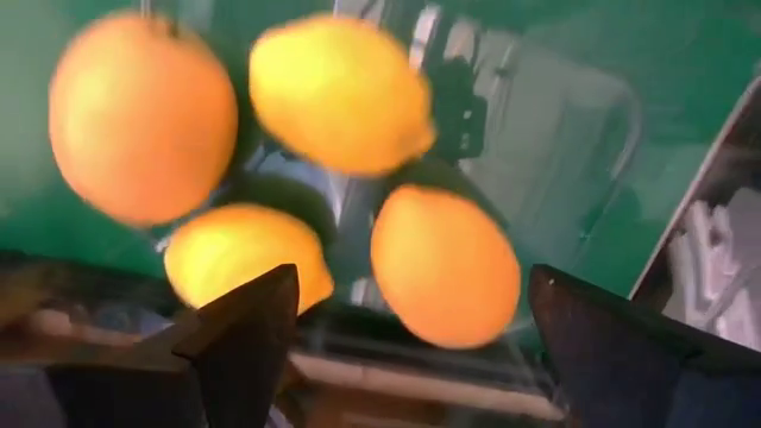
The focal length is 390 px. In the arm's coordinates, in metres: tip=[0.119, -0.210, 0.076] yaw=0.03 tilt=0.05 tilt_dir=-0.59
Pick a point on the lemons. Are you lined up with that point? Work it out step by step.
Lemons: at (446, 262)
Going straight down, the gripper lands at: (406, 230)
Offset right in the picture ≈ 0.015 m
Offset up in the picture ≈ -0.011 m
Picture right, in the arm's axes = (cos(yaw), sin(yaw)) = (cos(0.03), sin(0.03)) = (1.000, 0.030)
Picture up, in the arm's axes = (-sin(yaw), cos(yaw)) = (-0.030, 1.000)
Move = offset right · picture right + offset up · picture up = 0.015 · (1.000, 0.030) + (-0.011) · (-0.030, 1.000) = (0.015, -0.011) m
Target = tip + move = (0.119, -0.210) + (0.015, -0.011) = (0.134, -0.221) m
Length of the move = √(0.015² + (-0.011)²) = 0.019 m
Lined up (within 0.02 m)? 0.019 < 0.02, so yes
